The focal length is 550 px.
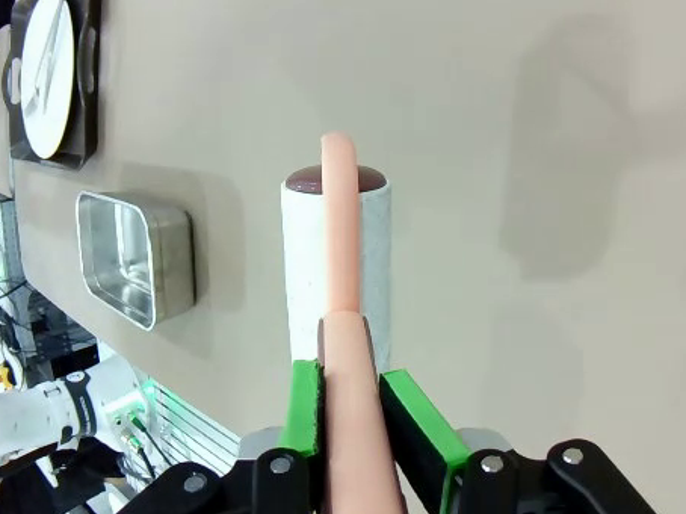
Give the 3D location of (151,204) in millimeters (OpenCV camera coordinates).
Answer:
(-195, -53, 533)

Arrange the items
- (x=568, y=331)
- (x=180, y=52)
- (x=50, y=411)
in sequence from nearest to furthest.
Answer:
(x=568, y=331), (x=180, y=52), (x=50, y=411)

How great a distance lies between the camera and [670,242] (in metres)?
0.255

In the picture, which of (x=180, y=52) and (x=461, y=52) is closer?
(x=461, y=52)

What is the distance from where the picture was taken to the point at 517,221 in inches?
12.36

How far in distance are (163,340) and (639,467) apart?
0.520 meters

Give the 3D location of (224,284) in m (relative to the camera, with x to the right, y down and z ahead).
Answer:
(-0.114, 0.027, 0.517)

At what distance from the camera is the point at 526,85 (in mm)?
293

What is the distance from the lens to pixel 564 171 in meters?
0.289

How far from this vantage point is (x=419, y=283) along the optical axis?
1.208ft

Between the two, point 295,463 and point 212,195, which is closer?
point 295,463

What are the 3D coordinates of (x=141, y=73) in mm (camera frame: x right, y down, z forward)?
(-226, -204, 559)

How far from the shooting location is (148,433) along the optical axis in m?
0.996

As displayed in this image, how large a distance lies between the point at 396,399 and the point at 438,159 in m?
0.234

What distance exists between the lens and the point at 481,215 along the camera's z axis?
0.329 metres

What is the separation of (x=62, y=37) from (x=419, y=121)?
0.578 m

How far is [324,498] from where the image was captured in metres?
0.108

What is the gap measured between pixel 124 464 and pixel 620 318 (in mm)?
1217

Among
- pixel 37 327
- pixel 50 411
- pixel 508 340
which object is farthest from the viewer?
pixel 37 327

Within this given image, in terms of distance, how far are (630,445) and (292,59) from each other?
364 mm

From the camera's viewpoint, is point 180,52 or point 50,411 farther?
point 50,411

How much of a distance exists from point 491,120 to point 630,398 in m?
0.186

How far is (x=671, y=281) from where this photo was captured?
258 millimetres
